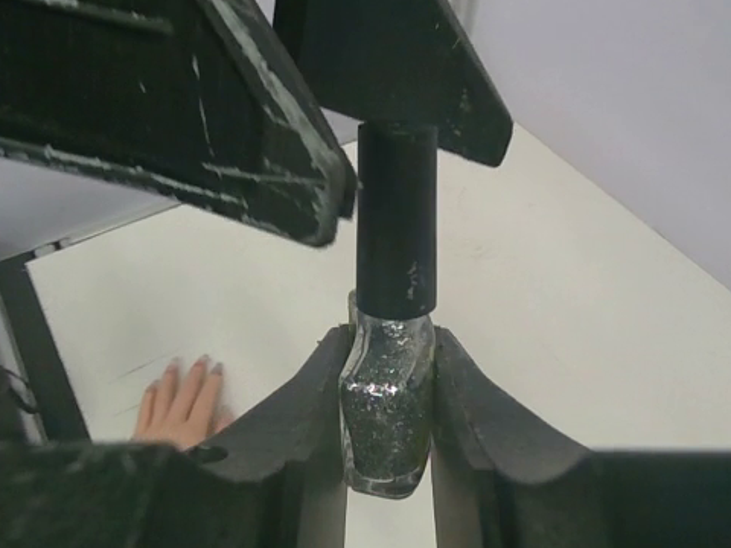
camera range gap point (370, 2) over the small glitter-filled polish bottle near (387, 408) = 39 mm.
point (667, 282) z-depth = 715 mm.
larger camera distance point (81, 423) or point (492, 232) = Point (492, 232).
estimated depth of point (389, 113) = 157 mm.
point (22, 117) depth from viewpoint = 97 mm.
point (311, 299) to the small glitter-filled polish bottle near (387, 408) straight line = 583 mm.
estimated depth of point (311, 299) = 688 mm.
